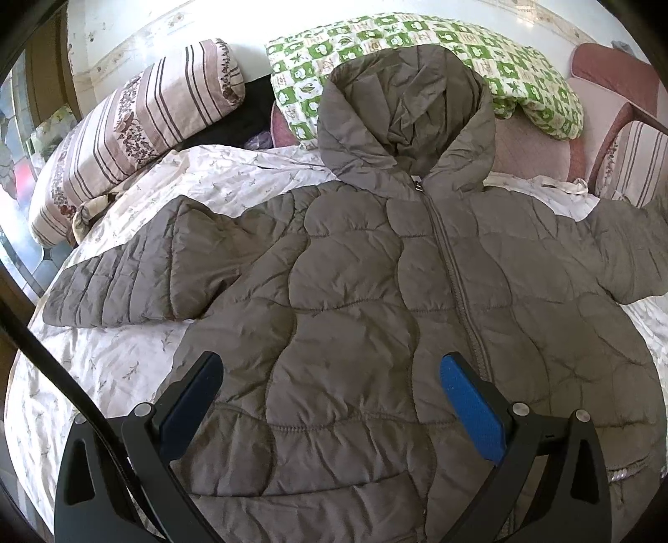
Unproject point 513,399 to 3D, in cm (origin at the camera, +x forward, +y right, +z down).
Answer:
(15.1, 14.3, 9.5)

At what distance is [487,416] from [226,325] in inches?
8.00

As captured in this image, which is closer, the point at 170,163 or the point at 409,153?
the point at 409,153

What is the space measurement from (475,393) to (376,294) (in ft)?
0.497

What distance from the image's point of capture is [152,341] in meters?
0.228

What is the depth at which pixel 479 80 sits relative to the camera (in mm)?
256

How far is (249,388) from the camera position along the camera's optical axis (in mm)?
173

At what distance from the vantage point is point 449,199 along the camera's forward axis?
0.320m

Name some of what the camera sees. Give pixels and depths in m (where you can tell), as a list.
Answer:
- green-checked pillow [419, 32]
- grey-brown quilted hooded jacket [355, 292]: 0.223 m
- white patterned sheet [104, 363]
- striped bolster [138, 125]: 0.361 m

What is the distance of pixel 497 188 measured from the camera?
0.344 metres

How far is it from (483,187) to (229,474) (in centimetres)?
48.5

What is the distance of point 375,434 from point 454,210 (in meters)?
0.281

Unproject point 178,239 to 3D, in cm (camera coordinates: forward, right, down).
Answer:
(24.6, -16.9, -4.4)

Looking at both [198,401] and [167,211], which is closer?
[198,401]

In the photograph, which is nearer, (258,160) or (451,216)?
(451,216)

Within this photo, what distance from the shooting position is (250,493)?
4.78 inches

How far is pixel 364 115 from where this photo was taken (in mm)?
327

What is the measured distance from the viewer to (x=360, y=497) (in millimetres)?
119
